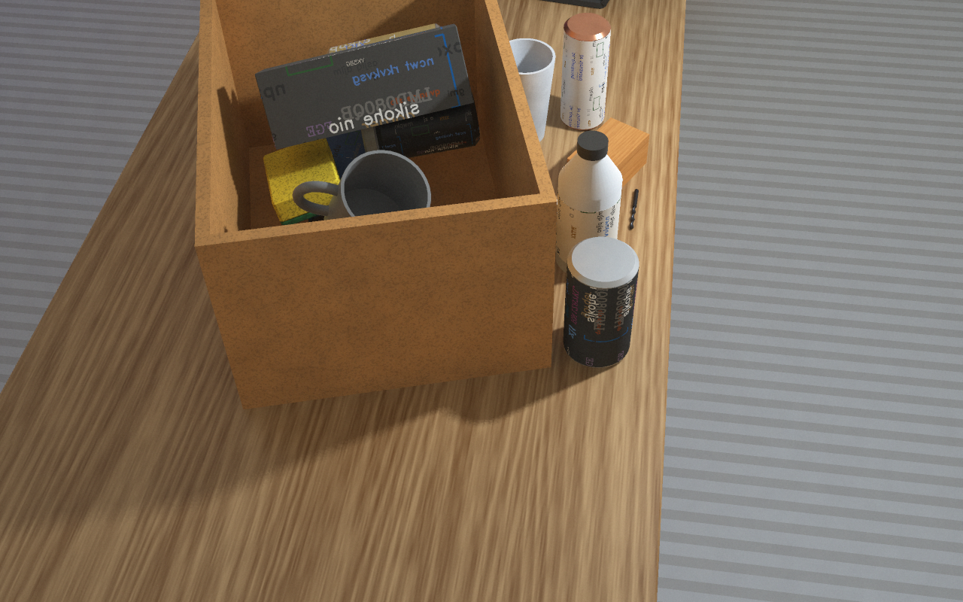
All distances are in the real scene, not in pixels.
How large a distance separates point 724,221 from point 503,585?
5.066 feet

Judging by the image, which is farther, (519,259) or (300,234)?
(519,259)

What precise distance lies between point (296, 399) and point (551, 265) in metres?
0.283

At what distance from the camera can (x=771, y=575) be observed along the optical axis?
179.6cm

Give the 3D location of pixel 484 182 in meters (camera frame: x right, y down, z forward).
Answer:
(0.003, -0.135, 1.278)

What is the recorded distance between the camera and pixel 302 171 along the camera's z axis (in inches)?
44.56

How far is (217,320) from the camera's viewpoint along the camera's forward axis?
975 millimetres

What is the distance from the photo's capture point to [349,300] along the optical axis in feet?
3.226

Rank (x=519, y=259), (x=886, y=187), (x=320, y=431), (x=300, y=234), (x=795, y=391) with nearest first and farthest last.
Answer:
(x=300, y=234) < (x=519, y=259) < (x=320, y=431) < (x=795, y=391) < (x=886, y=187)

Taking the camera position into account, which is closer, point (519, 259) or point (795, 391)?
point (519, 259)

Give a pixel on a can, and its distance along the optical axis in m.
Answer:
[584, 71], 1.272 m

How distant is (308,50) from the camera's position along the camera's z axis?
124.3cm

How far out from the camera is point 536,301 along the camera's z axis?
102.3cm

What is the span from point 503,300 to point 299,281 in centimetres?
18.6

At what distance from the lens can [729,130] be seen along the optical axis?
2.546 metres

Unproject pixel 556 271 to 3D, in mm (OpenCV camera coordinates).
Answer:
(79, -31, 1185)

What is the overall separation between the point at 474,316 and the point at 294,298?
0.543 ft

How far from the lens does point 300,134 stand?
3.591ft
